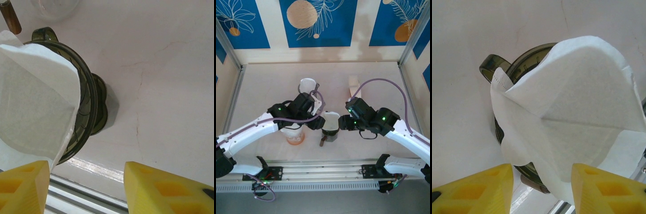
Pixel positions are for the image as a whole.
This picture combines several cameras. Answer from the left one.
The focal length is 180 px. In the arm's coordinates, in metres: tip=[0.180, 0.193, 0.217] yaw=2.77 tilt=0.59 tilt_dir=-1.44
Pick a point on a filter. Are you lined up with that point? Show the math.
Filter: pixel (27, 107)
Where the gripper would land: (124, 133)
Error right in the image ≈ -0.073 m
Error up in the image ≈ 0.036 m
Image right, in the arm's axes = (cos(yaw), sin(yaw)) = (cos(2.77), sin(2.77)) = (-0.932, 0.363)
Image up, in the arm's axes = (-sin(yaw), cos(yaw)) = (-0.363, -0.932)
Move = error right * image right + error up * image up = -0.073 * (-0.932, 0.363) + 0.036 * (-0.363, -0.932) = (0.055, -0.060) m
New position = tip + move = (0.180, 0.193) + (0.055, -0.060) = (0.235, 0.133) m
Length of the move = sqrt(0.055^2 + (-0.060)^2) = 0.081 m
Lined up (within 0.02 m)? 0.081 >= 0.02, so no
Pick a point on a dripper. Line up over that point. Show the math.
Dripper: pixel (92, 107)
Where the gripper would land: (124, 133)
Error right in the image ≈ -0.006 m
Error up in the image ≈ 0.035 m
Image right, in the arm's axes = (cos(yaw), sin(yaw)) = (cos(2.77), sin(2.77)) = (-0.932, 0.363)
Image up, in the arm's axes = (-sin(yaw), cos(yaw)) = (-0.363, -0.932)
Move = error right * image right + error up * image up = -0.006 * (-0.932, 0.363) + 0.035 * (-0.363, -0.932) = (-0.007, -0.035) m
New position = tip + move = (0.180, 0.193) + (-0.007, -0.035) = (0.173, 0.158) m
Length of the move = sqrt((-0.007)^2 + (-0.035)^2) = 0.036 m
Lined up before moving (within 0.02 m)? 0.036 >= 0.02, so no
